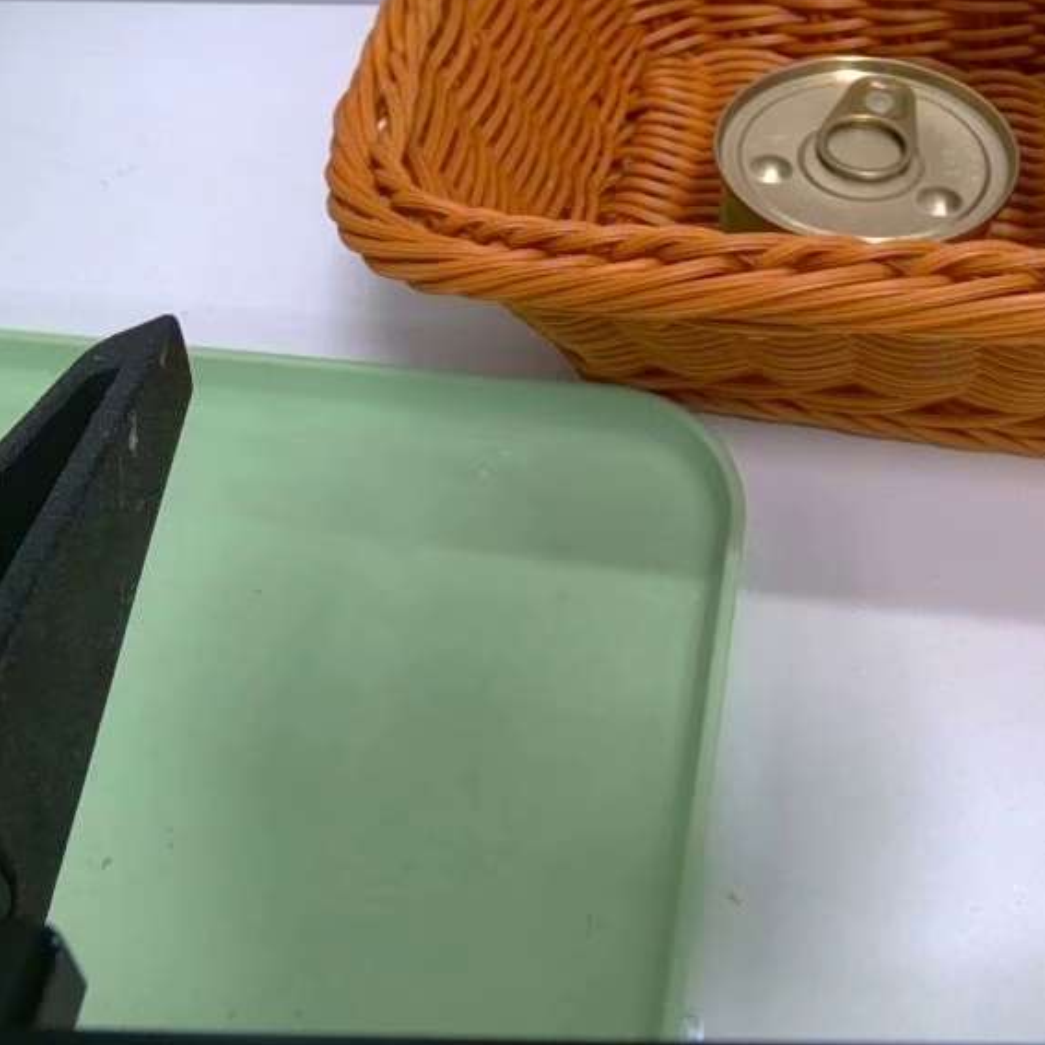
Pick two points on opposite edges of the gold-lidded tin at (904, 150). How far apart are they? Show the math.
Physical size ≈ 6.6 cm
Opposite edges: (715, 138), (1019, 158)
Size in pixels = √((1019 − 715)² + (158 − 138)²) = 305 px
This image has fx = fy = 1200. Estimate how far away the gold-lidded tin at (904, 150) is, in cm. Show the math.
Depth = focal length × physical size / size in pixels = 1200 × 6.6 / 305 = 26.0 cm
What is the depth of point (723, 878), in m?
0.222
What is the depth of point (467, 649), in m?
0.253
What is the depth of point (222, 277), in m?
0.336
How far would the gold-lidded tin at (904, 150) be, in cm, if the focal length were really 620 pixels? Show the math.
Depth = focal length × physical size / size in pixels = 620 × 6.6 / 305 = 13.4 cm
